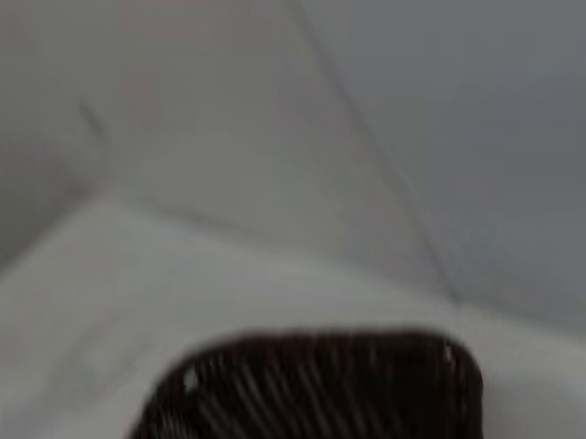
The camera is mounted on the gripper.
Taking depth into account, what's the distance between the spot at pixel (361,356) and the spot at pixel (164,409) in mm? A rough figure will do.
The distance separating the spot at pixel (361,356) and the spot at pixel (164,409) is roughly 151 mm.
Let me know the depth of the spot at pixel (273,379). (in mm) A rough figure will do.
By my estimate, the spot at pixel (273,379) is 494 mm from the camera.
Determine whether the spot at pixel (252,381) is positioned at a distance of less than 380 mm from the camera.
no
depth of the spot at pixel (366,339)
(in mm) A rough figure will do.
From the viewpoint of this photo, the spot at pixel (366,339) is 452 mm away.
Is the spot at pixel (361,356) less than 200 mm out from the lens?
no
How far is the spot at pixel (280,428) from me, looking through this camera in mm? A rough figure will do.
From where the picture was taken, the spot at pixel (280,428) is about 499 mm away.
